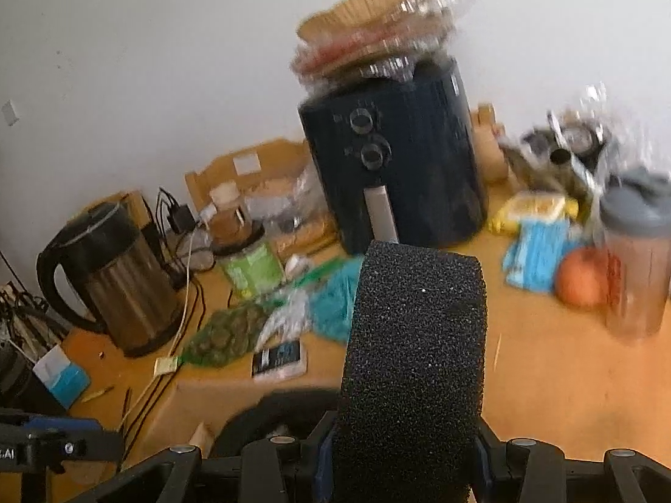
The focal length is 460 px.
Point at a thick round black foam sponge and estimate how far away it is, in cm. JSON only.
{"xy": [416, 372], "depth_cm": 11.1}
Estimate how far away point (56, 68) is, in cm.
96.6
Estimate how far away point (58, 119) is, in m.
1.088
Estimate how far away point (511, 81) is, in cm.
86.3
